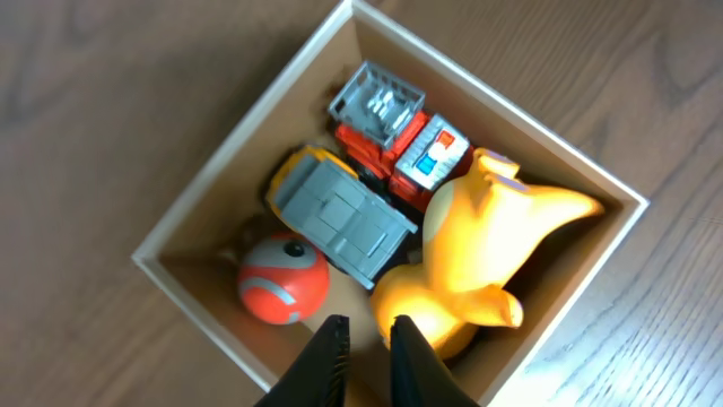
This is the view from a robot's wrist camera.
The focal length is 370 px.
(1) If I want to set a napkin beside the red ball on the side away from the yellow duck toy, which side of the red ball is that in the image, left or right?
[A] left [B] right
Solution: [A]
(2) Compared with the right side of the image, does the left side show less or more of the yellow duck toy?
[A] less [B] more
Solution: [A]
